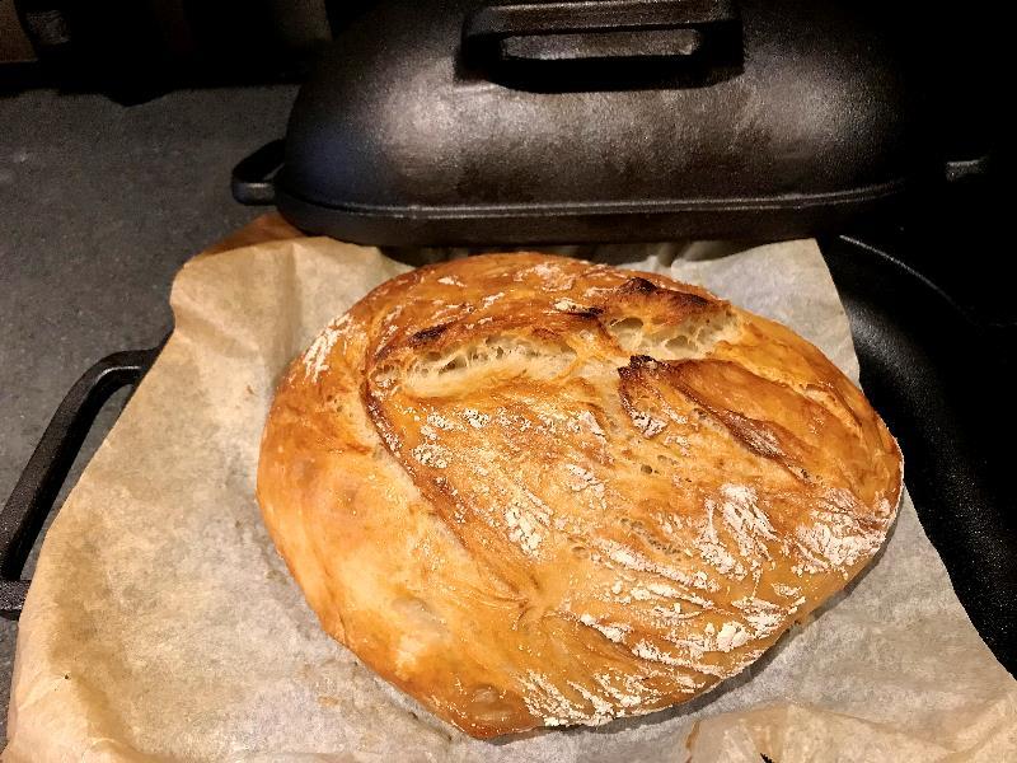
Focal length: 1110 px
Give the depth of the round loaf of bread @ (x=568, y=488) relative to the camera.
408 millimeters.
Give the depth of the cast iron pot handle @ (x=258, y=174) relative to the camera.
534 millimeters.
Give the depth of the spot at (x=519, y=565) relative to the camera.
405 millimeters.
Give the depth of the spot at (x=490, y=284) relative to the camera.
474 millimeters.
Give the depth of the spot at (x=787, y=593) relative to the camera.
414 millimeters.
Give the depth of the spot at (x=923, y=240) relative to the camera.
548 millimeters.
